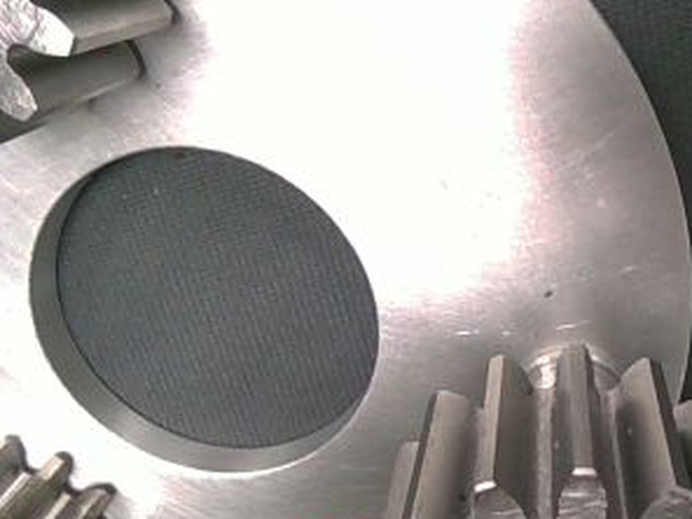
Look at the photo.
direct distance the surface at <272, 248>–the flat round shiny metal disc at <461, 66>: 3.5cm
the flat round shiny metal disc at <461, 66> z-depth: 10.1cm
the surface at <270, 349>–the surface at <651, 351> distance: 5.0cm
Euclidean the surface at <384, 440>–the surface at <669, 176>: 5.0cm
